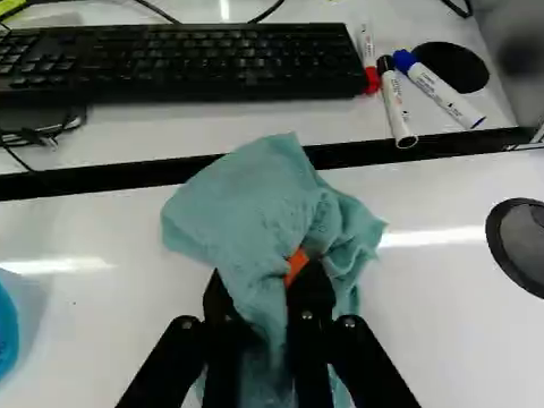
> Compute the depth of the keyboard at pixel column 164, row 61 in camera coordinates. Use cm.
27.6 cm.
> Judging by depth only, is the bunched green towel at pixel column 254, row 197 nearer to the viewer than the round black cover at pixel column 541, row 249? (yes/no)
Yes.
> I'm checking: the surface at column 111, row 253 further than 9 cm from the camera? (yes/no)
Yes.
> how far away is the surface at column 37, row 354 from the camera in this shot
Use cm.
18.3 cm.
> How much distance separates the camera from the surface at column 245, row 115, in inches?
11.1 in.
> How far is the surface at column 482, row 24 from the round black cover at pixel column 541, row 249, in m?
0.295 m.
